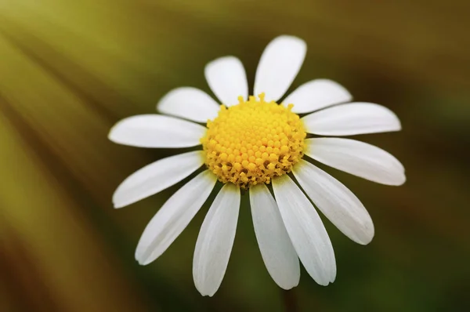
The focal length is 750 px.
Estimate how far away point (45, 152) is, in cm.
9.0
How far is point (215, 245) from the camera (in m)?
0.07
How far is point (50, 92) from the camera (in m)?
0.09
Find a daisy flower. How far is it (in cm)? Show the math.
Position in the image: (259, 165)
Edges: (116, 190), (391, 155)
Size in pixels = sqrt((391 - 116)^2 + (190 - 155)^2) = 277 px
Real size ≈ 2.8 cm
Distance = focal length * real size / size in pixels = 750 * 2.8 / 277 = 7.6 cm
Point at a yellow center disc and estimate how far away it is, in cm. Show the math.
Position in the image: (253, 142)
Edges: (205, 156), (303, 128)
Size in pixels = sqrt((303 - 205)^2 + (156 - 128)^2) = 102 px
Real size ≈ 1.0 cm
Distance = focal length * real size / size in pixels = 750 * 1.0 / 102 = 7.4 cm
